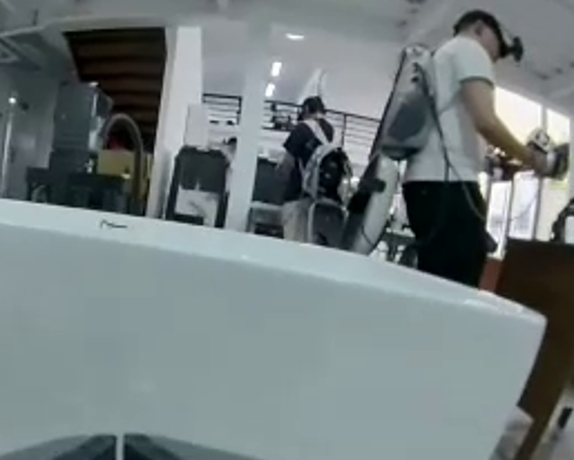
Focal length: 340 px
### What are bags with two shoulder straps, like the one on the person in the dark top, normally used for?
They are normally used for carrying belongings on your back.

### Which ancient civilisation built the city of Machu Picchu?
Machu Picchu was built by the Inca.

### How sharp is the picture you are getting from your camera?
Rather soft and blurry.

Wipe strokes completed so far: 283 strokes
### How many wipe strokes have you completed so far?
I have completed 283 wipe strokes so far.

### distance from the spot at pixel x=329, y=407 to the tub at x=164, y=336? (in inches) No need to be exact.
~7 inches

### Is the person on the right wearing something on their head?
Yes, that person has dark headgear on.

